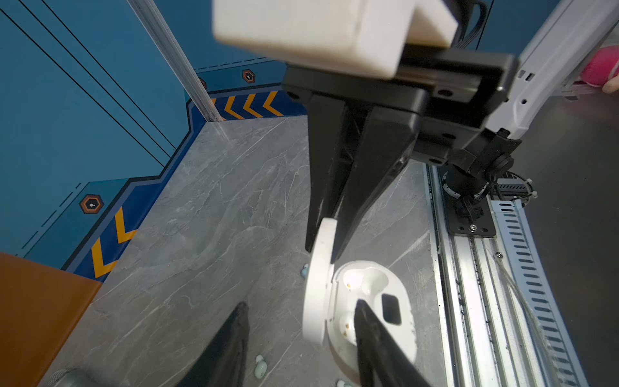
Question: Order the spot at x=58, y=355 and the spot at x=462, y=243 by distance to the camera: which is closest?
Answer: the spot at x=462, y=243

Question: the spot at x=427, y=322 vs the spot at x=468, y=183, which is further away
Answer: the spot at x=468, y=183

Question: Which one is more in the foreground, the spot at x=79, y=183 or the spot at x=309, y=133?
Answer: the spot at x=309, y=133

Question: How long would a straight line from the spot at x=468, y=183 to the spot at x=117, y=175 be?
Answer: about 31.3in

